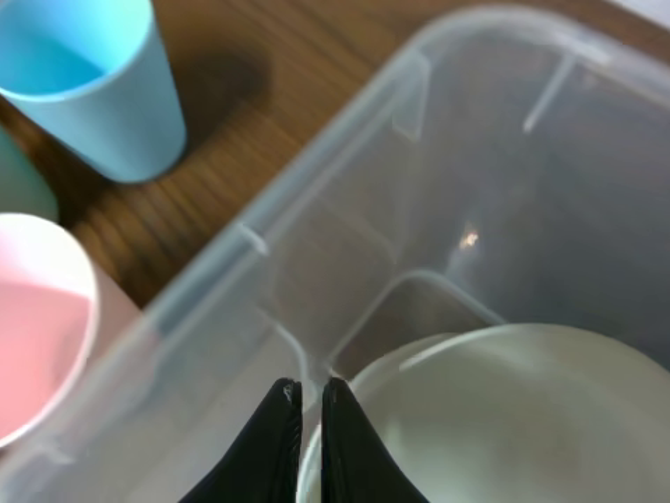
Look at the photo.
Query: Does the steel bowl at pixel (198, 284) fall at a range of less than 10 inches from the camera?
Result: Steel bowl not found.
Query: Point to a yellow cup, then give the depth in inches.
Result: No yellow cup in view.
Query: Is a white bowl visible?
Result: Yes.
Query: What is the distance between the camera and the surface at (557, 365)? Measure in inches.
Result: 5.9 inches.
